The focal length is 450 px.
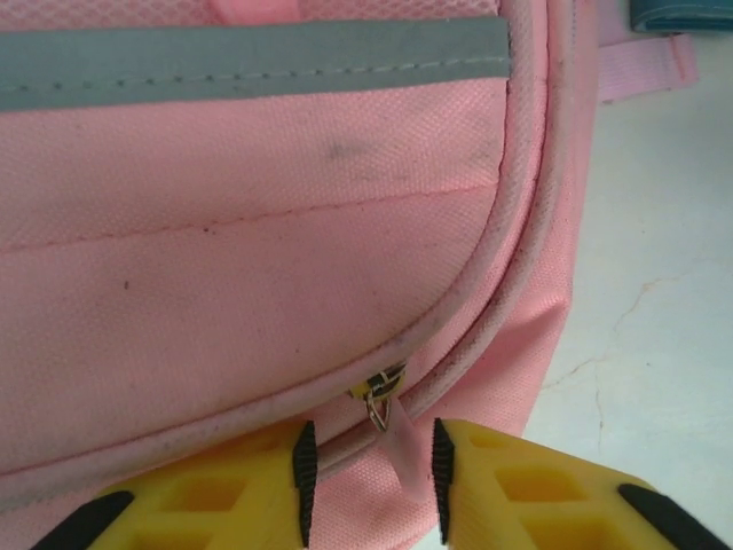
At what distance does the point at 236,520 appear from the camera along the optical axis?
57 millimetres

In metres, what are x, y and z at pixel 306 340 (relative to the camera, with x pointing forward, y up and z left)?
(0.084, -0.012, 0.011)

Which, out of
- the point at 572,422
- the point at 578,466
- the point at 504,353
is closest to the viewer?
the point at 578,466

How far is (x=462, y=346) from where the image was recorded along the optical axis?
0.100 meters

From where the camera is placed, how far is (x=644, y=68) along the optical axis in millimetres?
230

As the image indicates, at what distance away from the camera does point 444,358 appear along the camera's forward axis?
0.100 m

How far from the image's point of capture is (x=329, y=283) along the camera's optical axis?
0.087 meters

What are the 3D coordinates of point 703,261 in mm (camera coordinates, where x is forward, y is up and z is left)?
(246, 7, -186)

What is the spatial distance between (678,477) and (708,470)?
2.1cm

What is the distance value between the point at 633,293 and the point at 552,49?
18.0cm

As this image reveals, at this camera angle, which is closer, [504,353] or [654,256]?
[504,353]

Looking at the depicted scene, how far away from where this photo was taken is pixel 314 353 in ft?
0.279

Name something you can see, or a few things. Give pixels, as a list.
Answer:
- grey reflective strip [228, 62]
- metal ring [383, 416]

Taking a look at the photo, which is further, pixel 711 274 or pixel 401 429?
pixel 711 274

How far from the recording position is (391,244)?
9.0 centimetres

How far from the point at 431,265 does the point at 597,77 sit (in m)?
0.187

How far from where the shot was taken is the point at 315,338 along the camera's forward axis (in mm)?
85
